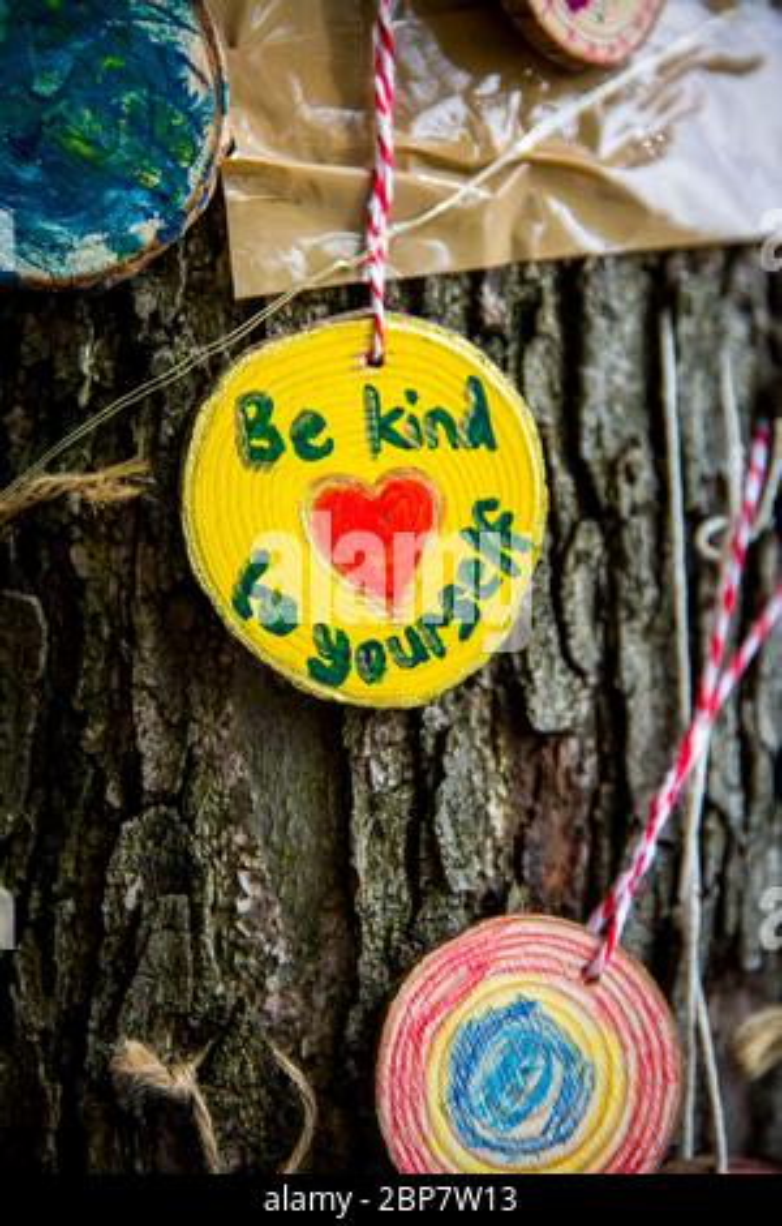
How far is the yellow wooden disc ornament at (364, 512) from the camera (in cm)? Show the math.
Endpoints: (364, 315), (366, 708)
Real size ≈ 8.0 cm
Apparent size = √((366 − 364)² + (708 − 315)²) = 393 px
Focal length ≈ 1960 px
Depth = focal length × real size ÷ apparent size = 1960 × 8.0 ÷ 393 = 39.9 cm
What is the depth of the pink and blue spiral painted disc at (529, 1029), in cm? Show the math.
Endpoints: (377, 1050), (680, 1050)
Real size ≈ 6.3 cm
Apparent size = 680 − 377 = 303 px
Depth = focal length × real size ÷ apparent size = 1960 × 6.3 ÷ 303 = 40.8 cm
